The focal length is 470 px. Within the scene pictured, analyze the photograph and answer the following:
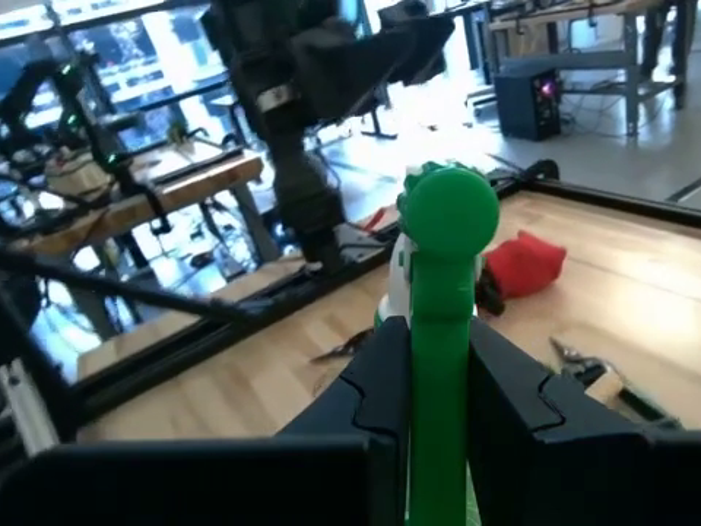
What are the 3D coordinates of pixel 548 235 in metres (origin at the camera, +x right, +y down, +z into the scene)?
(0.276, -0.038, 0.639)

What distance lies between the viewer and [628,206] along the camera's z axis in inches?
24.81

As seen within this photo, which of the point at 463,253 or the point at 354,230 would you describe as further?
the point at 354,230

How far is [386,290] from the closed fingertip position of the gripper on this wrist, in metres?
0.54

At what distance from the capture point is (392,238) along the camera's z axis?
718mm

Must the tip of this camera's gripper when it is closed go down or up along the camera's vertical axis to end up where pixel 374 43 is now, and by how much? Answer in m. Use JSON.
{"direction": "up", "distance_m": 0.148}

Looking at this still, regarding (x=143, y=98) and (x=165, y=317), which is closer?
(x=165, y=317)

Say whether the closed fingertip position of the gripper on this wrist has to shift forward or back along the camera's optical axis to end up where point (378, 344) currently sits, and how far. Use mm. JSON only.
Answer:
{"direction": "back", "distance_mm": 18}

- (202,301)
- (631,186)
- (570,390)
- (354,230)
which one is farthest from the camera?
(631,186)

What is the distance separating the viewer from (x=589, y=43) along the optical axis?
3476 millimetres

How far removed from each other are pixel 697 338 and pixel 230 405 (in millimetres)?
472

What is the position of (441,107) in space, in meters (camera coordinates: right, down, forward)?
(0.933, -1.582, 4.751)

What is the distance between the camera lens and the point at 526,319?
1.652ft

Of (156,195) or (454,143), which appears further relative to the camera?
(454,143)

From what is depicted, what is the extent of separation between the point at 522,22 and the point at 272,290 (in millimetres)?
3537

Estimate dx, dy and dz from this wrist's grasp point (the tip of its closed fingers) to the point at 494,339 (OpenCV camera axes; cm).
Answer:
(0.6, -0.3, -2.0)

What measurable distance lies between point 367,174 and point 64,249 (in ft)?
8.79

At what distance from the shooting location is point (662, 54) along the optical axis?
10.858 feet

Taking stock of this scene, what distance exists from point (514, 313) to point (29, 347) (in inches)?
20.42

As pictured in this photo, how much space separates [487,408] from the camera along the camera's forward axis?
0.07 meters

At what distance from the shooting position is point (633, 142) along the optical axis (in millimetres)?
2989

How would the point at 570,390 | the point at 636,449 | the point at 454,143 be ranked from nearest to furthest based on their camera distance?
the point at 636,449 < the point at 570,390 < the point at 454,143

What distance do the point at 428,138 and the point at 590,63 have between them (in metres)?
1.50

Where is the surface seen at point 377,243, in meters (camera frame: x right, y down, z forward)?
(0.041, -0.029, 0.702)

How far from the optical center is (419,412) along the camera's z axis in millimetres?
83

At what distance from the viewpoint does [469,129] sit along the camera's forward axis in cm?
413.3

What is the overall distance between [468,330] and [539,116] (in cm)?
372.5
